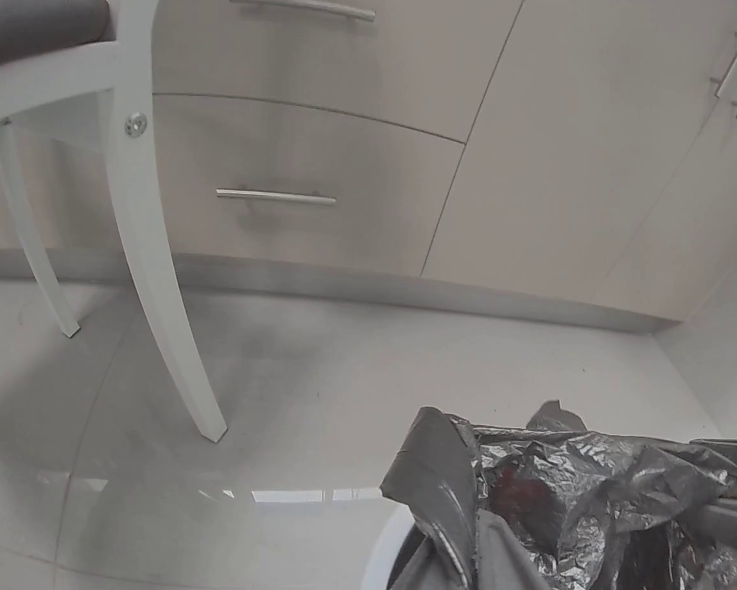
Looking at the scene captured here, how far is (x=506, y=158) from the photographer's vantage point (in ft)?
1.387

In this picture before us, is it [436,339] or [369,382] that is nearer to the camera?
[369,382]

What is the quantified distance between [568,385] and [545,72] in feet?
1.785

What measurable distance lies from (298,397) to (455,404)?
0.238 m

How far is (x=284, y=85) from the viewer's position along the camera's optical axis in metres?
0.368

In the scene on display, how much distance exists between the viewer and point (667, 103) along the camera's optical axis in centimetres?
33.6

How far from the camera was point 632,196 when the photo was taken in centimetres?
44.2

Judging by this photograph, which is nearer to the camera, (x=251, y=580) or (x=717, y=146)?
(x=251, y=580)

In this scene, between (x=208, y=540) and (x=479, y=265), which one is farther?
(x=479, y=265)

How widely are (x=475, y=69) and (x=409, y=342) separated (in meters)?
0.433

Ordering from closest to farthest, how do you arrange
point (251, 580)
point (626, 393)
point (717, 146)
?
point (251, 580) → point (717, 146) → point (626, 393)

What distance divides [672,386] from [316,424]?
0.865m

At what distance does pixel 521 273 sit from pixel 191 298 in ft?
1.922

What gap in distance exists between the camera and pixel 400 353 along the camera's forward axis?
564 mm

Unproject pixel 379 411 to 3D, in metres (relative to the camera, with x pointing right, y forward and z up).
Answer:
(0.012, 0.465, -0.167)

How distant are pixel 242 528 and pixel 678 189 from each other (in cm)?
83.9

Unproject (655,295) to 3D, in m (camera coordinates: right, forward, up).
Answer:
(0.654, 0.588, 0.021)

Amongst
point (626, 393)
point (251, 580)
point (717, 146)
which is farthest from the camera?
point (626, 393)

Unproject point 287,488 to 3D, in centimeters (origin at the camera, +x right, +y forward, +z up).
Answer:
(-10.7, 36.3, -22.3)

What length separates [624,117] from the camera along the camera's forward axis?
36.4 centimetres

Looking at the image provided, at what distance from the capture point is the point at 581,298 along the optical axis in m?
0.590

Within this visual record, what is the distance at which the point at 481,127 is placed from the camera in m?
0.398

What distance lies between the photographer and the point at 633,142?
38.5 cm
